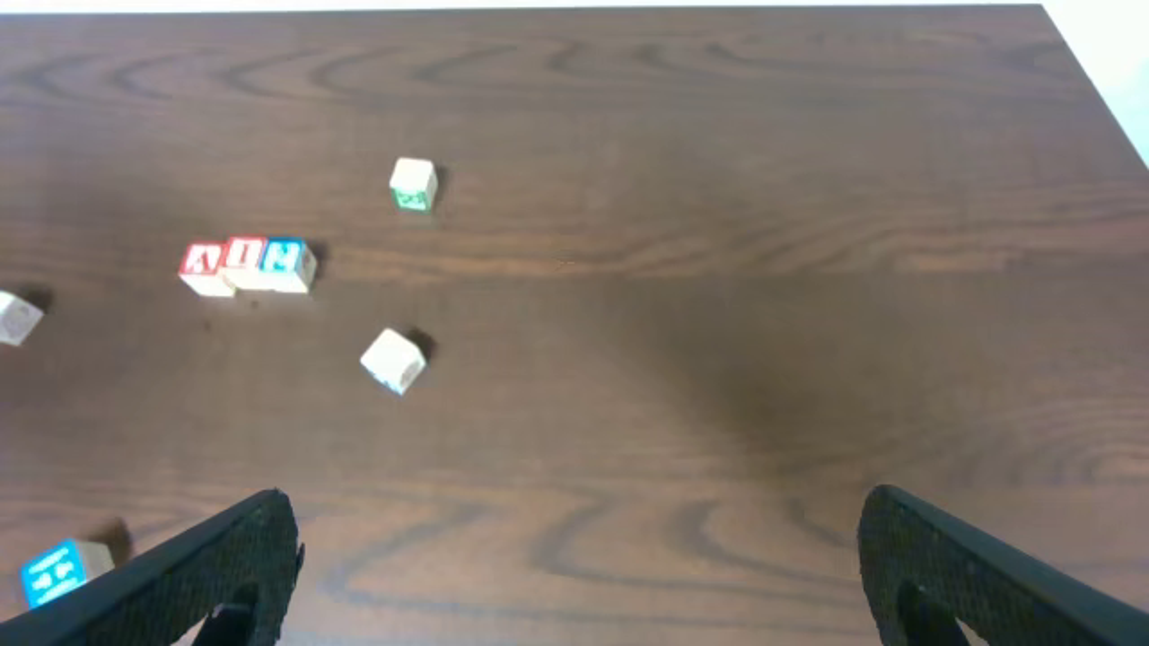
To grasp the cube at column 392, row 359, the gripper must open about 3.9cm.
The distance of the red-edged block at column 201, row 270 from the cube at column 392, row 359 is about 17.2cm.
